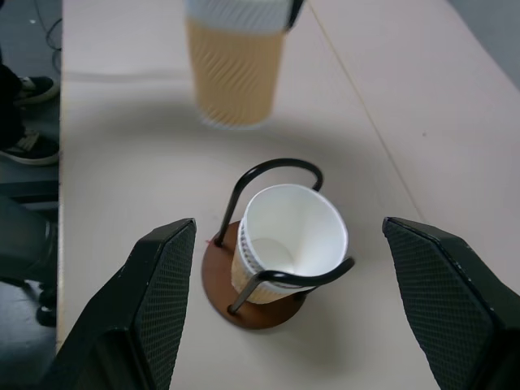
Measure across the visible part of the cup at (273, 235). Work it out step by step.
True size ≈ 7.7 cm
Edges: (236, 243), (342, 221)
Size in pixels = √((342 − 236)² + (243 − 221)²) = 108 px
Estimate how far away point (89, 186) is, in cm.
31.5
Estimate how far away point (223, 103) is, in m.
0.216
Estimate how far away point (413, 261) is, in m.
0.086
